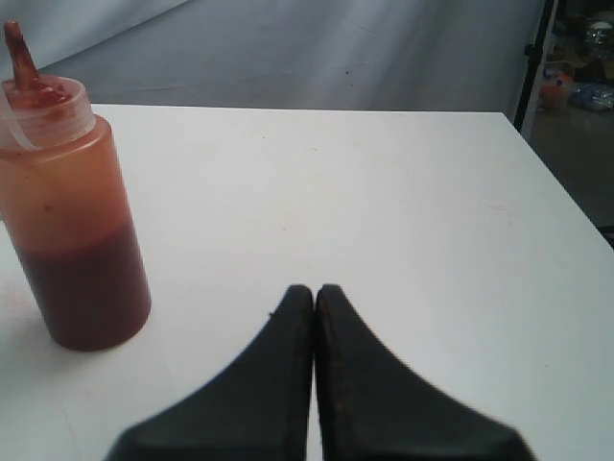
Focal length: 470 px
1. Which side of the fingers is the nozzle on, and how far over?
That's 0.150 m left.
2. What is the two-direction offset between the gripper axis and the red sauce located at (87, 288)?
Move the gripper 0.143 m left and 0.082 m down.
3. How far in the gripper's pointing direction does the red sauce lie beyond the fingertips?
Still 0.175 m.
